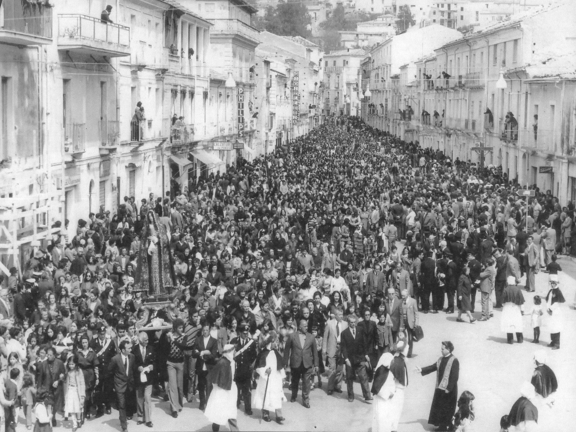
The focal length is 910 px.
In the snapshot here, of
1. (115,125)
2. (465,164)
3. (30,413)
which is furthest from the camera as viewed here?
(465,164)

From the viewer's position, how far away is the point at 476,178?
37.5 metres

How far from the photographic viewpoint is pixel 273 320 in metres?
14.1

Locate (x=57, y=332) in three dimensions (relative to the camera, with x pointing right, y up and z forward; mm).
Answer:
(-3149, -1588, 12416)

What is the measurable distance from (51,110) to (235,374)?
44.3 feet

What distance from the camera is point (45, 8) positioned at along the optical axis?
2230cm

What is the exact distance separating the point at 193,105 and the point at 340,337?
96.2 ft

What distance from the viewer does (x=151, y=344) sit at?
40.3 ft

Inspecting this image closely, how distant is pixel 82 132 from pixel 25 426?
15.3 m

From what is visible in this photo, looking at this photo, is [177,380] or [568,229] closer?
[177,380]

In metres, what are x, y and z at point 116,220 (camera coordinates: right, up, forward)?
(-4.73, -0.13, 25.05)

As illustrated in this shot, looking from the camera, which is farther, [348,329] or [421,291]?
[421,291]

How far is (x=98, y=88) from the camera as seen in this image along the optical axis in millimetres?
27784

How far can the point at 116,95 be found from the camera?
29.1 m

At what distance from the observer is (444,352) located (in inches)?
450

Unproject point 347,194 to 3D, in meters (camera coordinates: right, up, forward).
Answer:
(2.02, 0.73, 30.66)

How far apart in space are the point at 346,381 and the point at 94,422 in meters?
3.57

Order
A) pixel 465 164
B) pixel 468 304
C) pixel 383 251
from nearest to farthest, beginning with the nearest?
pixel 468 304 < pixel 383 251 < pixel 465 164

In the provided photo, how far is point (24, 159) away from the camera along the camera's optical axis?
21.2m

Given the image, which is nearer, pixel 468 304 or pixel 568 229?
pixel 468 304

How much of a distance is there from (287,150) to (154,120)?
26.6m

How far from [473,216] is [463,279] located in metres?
8.81

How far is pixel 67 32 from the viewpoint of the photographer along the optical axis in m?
24.2
